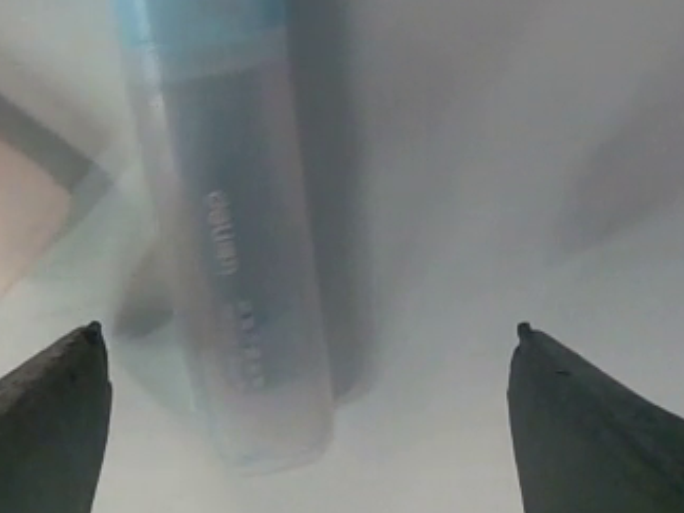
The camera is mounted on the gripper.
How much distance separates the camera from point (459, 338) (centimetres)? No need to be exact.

It's 17 centimetres away.

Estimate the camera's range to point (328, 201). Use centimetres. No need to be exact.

It's about 15 centimetres away.

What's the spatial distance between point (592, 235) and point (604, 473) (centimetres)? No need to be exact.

I'd say 7 centimetres.

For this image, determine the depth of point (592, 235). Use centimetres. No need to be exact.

Somewhere near 17 centimetres.

